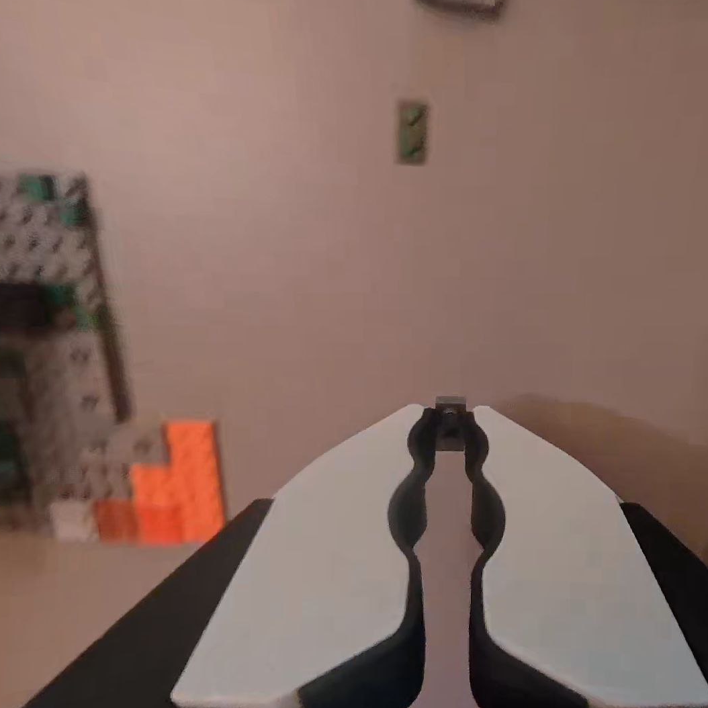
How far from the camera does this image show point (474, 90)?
174 mm

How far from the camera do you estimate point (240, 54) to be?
188 mm

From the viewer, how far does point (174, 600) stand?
2.98 inches

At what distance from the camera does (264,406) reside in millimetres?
206

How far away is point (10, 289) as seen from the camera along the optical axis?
0.649ft

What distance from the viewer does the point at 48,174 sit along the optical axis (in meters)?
0.205

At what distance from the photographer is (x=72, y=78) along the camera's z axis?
0.201m

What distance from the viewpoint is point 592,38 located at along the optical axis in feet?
0.539

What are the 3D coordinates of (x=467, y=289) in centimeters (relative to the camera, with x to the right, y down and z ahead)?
(4.1, -1.9, 18.3)

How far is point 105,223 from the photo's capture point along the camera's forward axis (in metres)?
0.206
